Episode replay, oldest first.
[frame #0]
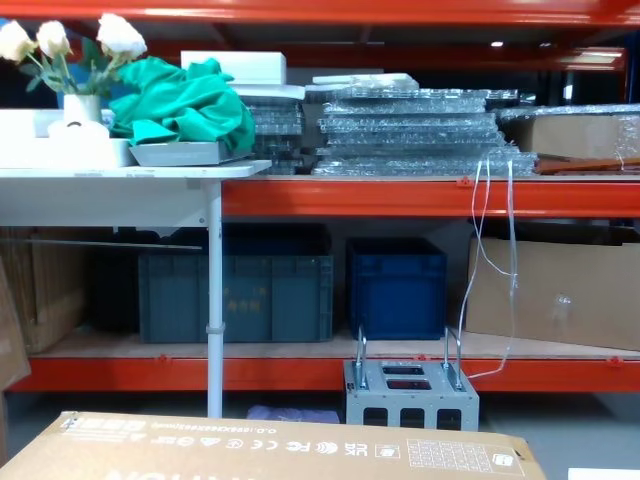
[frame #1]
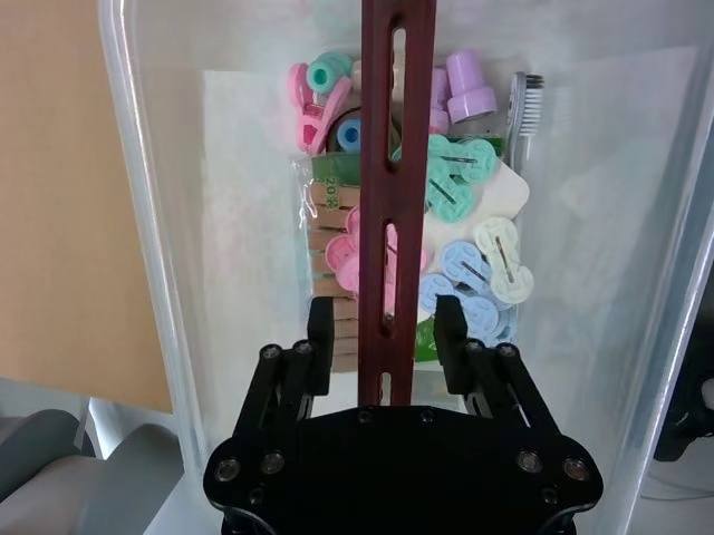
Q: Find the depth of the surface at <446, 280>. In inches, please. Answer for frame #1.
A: Relative to the camera, the surface at <446, 280> sits at a depth of 10.5 inches.
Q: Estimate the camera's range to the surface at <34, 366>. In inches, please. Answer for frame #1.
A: The depth of the surface at <34, 366> is 18.1 inches.
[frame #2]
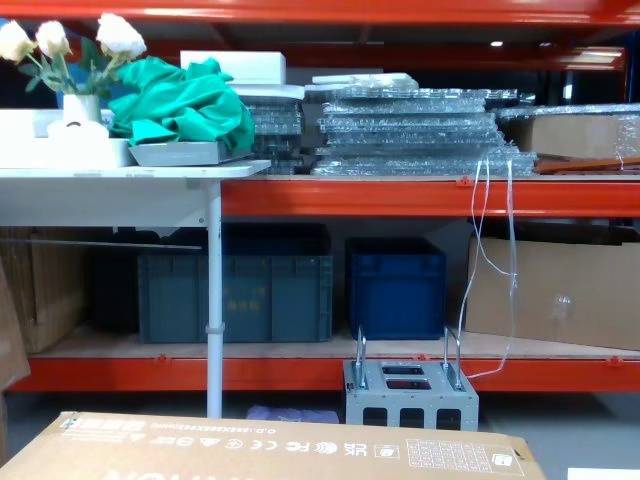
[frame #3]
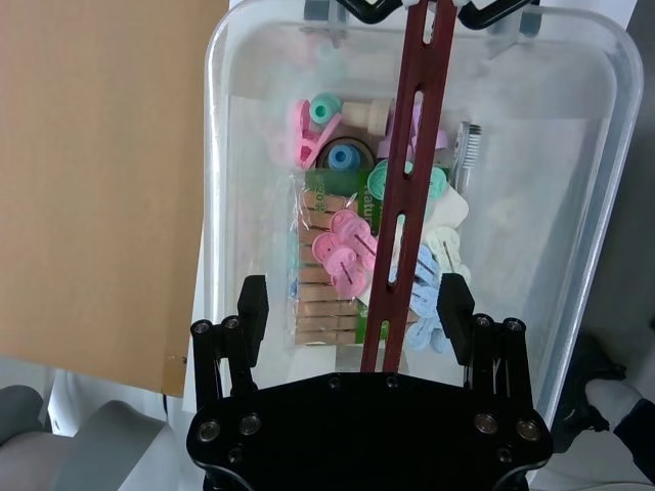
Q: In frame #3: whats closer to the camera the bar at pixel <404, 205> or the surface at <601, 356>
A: Looking at the bar at pixel <404, 205> and the surface at <601, 356>, the camera sits closer to the bar at pixel <404, 205>.
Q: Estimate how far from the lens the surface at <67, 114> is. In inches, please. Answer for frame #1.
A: The estimated depth of the surface at <67, 114> from the camera is 13.9 inches.
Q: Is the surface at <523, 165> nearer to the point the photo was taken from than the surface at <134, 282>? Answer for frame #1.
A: yes
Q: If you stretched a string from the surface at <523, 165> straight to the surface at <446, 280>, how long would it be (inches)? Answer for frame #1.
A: In the real scene, the surface at <523, 165> and the surface at <446, 280> are separated by 3.3 inches, point to point.
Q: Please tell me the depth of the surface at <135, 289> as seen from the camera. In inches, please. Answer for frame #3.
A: The photo places the surface at <135, 289> at a depth of 16.9 inches.
